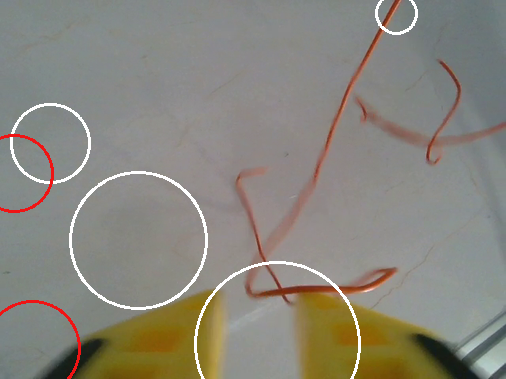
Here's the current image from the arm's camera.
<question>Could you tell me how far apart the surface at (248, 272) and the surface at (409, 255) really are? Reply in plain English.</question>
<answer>As the crow flies, the surface at (248, 272) to the surface at (409, 255) is 13.8 cm.</answer>
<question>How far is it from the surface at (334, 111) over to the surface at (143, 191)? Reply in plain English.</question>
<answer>The distance from the surface at (334, 111) to the surface at (143, 191) is 15.0 cm.</answer>
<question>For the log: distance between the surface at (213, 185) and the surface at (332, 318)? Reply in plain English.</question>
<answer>Measured point to point, the surface at (213, 185) and the surface at (332, 318) are 13.7 cm apart.</answer>
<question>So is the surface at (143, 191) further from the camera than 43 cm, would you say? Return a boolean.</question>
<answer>false</answer>
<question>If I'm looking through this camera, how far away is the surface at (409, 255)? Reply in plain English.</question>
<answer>The surface at (409, 255) appears at a camera distance of 24.8 cm.</answer>
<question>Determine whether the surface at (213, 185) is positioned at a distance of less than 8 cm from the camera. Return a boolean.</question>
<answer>false</answer>
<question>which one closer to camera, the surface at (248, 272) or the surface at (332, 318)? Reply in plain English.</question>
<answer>Of the surface at (248, 272) and the surface at (332, 318), the lower depth value goes to the surface at (332, 318).</answer>
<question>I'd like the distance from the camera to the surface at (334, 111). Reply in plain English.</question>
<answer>The z-distance from the camera to the surface at (334, 111) is 23.5 cm.</answer>
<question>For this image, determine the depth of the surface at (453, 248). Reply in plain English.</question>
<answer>The distance between the camera and the surface at (453, 248) comes out to 26.6 cm.</answer>
